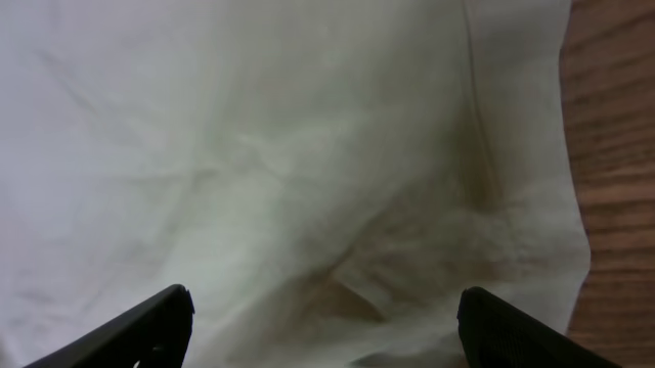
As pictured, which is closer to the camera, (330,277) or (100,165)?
(330,277)

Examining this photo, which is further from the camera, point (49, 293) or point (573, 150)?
point (49, 293)

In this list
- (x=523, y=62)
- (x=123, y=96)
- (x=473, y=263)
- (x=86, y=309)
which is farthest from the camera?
(x=86, y=309)

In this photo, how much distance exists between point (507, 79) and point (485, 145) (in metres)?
0.025

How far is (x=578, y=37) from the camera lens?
11.2cm

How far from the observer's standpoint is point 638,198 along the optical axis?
0.119 meters

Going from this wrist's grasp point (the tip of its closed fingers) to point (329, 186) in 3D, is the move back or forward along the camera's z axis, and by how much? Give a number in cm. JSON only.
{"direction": "forward", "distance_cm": 5.5}

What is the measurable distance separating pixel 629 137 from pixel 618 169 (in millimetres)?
12

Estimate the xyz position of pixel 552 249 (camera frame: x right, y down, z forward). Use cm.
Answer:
(9.1, 2.7, 13.1)

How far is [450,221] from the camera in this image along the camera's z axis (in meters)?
0.139

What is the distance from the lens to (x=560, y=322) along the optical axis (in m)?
0.137

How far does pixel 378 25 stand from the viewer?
0.128 metres

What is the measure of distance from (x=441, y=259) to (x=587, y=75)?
8.7 centimetres

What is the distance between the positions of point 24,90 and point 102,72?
0.189ft

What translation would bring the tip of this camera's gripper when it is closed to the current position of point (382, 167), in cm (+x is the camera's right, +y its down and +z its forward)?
(2.5, -4.1, 4.6)

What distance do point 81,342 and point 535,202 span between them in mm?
146

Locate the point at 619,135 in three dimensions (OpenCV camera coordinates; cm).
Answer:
(10.4, -1.7, 11.6)

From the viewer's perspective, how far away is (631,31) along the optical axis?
0.356 feet

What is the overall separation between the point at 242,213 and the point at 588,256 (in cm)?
14.9

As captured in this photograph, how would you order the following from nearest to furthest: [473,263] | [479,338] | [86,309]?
[479,338] → [473,263] → [86,309]

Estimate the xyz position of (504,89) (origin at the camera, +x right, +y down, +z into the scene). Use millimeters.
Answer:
(66, -35, 122)

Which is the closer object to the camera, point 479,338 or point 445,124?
point 479,338

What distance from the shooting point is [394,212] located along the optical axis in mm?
145

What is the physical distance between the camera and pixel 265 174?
0.156 m

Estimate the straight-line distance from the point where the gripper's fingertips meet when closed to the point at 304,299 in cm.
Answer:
7.8

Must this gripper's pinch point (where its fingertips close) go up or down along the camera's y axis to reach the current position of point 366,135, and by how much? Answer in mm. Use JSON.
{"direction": "up", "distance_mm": 55}

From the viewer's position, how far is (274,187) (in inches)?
6.17
